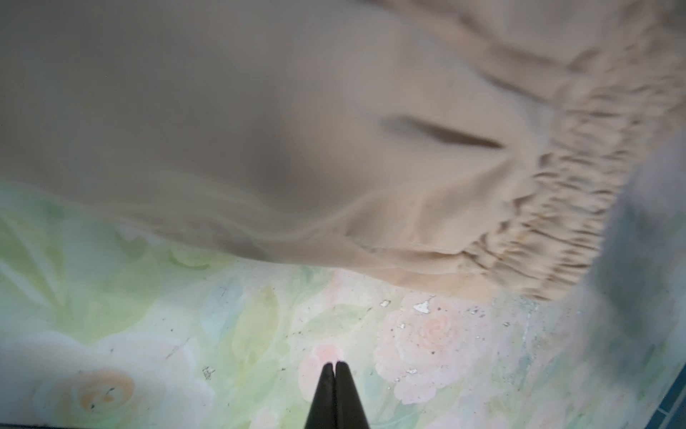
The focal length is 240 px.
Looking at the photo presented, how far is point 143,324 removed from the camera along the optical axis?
0.122 meters

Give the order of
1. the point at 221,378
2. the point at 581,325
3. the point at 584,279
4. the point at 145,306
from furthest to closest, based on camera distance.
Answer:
the point at 581,325
the point at 584,279
the point at 221,378
the point at 145,306

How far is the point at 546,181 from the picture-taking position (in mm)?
106

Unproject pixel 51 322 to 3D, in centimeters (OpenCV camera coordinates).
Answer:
(-12.8, 3.7, 10.8)

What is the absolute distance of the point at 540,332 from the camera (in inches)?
10.45

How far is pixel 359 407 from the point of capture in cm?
7.0

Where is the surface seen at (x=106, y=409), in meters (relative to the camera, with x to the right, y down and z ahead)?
(-0.120, 0.087, 0.127)

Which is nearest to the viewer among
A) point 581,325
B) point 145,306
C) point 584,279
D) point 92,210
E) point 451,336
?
point 92,210

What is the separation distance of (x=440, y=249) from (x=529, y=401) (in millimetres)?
325

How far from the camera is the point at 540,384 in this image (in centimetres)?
29.8

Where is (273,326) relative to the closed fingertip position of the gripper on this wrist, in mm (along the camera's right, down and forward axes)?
(-37, 3, 54)

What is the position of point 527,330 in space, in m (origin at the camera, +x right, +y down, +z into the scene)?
(0.206, 0.097, 0.255)

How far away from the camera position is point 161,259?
0.118 meters

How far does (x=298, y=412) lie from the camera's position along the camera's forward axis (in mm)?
173

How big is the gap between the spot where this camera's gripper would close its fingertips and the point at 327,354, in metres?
0.080

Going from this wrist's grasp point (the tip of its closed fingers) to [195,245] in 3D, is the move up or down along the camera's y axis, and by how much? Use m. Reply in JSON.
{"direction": "up", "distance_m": 0.045}

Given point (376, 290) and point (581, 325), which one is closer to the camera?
point (376, 290)

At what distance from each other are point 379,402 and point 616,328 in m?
0.382

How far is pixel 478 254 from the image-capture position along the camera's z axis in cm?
12.0

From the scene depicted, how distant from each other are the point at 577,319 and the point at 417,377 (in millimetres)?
234

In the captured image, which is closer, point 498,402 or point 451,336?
point 451,336

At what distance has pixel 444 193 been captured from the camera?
10.7cm

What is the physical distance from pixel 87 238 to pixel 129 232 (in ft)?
0.051

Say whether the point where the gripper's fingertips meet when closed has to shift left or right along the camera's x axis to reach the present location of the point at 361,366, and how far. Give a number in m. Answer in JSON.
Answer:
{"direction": "right", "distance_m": 0.021}

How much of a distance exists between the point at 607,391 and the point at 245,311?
1.934ft

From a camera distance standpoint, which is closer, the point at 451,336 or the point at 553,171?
the point at 553,171

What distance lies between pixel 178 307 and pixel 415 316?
0.528ft
